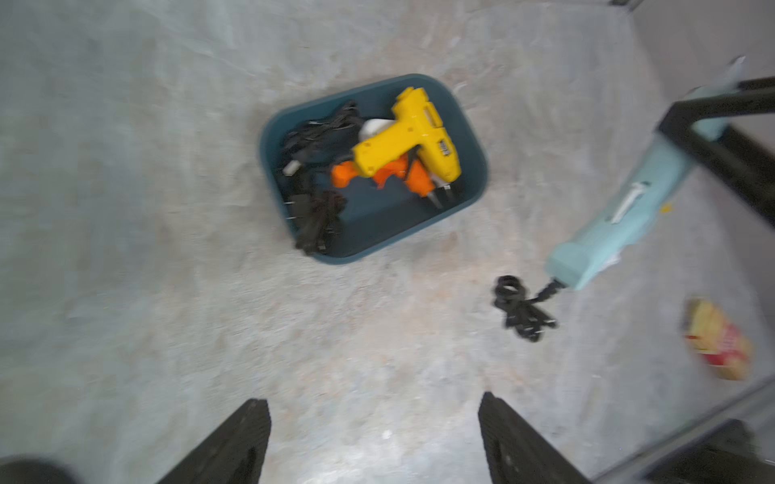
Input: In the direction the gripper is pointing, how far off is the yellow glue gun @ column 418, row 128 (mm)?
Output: 282
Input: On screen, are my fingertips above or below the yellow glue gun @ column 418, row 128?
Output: below
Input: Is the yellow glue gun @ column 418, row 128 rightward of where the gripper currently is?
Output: yes
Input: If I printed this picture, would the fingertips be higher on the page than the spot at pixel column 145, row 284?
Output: no
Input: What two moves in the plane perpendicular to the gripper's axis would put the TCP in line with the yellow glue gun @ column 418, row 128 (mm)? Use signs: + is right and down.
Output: [49, -68]
